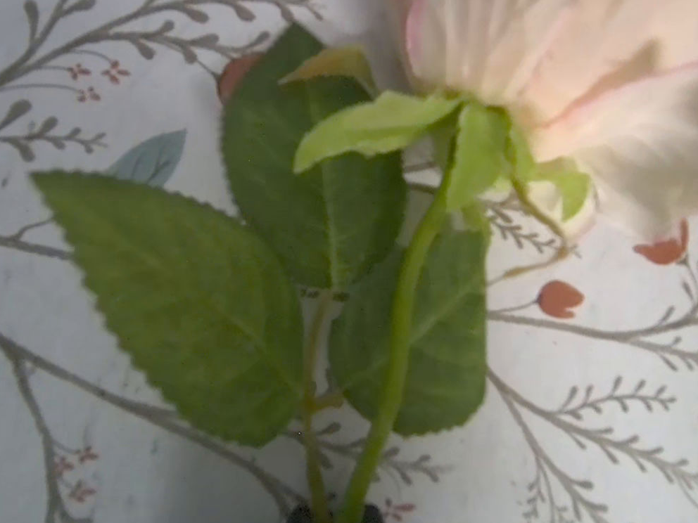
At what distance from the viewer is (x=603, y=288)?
0.380ft

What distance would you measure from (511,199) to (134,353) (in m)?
0.091

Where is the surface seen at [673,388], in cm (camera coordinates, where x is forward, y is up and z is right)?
(11.5, -2.8, 7.7)

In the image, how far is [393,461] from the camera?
10.3 centimetres

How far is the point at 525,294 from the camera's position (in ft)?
0.369

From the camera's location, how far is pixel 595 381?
0.368 feet

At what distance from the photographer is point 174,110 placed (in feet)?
0.347

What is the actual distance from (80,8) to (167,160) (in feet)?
0.127

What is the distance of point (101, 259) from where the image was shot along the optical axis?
0.095m

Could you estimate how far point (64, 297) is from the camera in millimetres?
97

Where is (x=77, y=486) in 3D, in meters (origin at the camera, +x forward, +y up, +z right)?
(0.092, -0.042, -0.054)

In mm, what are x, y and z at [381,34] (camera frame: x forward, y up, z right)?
(116, 52, 8)

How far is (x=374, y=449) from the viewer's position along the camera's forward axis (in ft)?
0.305

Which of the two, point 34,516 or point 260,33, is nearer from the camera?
point 34,516

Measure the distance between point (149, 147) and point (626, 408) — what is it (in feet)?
0.402

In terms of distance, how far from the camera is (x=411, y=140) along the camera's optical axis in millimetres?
89

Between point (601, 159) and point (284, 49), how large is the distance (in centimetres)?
7.2

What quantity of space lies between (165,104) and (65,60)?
0.024 m
